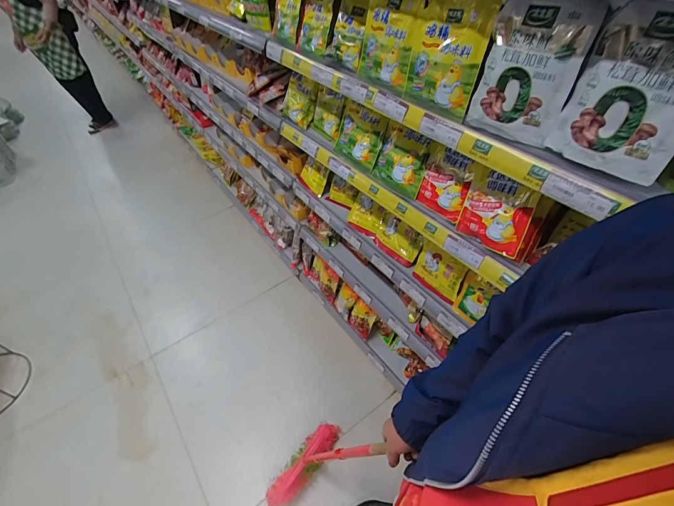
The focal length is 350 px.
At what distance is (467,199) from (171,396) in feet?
4.296

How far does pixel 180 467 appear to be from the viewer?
1.226m

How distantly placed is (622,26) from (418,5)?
0.984 ft

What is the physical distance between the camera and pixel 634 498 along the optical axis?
0.543 feet

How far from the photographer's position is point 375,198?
0.901 metres

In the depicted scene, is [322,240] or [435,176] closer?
[435,176]

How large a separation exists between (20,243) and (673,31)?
272.5 cm

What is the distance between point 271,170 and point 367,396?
985 millimetres

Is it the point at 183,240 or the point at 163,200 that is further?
the point at 163,200

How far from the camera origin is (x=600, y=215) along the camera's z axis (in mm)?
474

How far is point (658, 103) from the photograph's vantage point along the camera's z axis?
16.11 inches

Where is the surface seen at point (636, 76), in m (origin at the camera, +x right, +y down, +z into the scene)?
(0.355, -0.210, 0.414)

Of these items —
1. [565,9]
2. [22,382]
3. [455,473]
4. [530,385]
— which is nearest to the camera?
[530,385]

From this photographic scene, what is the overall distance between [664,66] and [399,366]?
1139 millimetres

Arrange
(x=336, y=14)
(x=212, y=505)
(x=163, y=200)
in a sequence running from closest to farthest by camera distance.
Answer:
(x=336, y=14), (x=212, y=505), (x=163, y=200)

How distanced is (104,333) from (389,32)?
5.625 feet

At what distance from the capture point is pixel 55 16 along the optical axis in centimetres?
204.7

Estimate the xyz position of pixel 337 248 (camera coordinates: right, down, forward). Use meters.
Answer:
(0.004, -0.019, 1.389)

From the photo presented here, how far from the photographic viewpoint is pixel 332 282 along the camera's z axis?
147.1 cm

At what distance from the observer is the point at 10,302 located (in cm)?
173.2

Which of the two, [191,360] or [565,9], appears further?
[191,360]

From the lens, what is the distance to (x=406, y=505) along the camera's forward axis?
0.412 m

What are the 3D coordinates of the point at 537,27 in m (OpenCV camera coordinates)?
(0.280, -0.316, 0.487)
